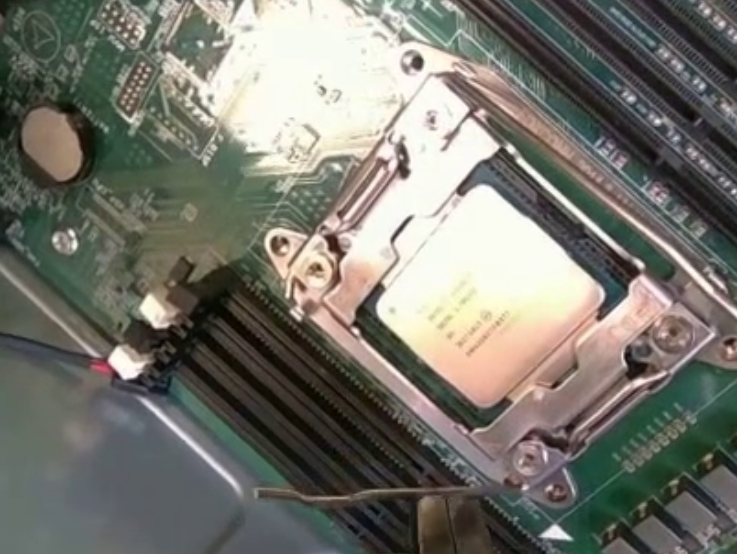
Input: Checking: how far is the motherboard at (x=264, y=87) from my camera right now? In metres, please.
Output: 0.178
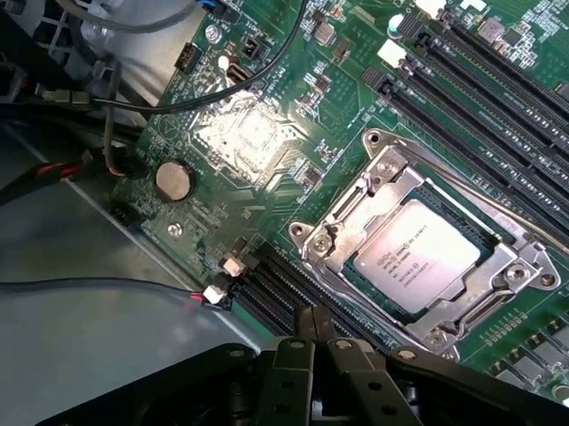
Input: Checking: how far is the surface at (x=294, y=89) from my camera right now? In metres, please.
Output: 0.168
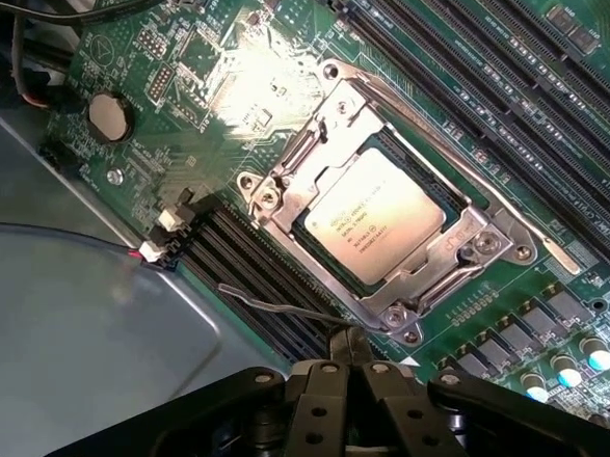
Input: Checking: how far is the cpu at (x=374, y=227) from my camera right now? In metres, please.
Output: 0.152
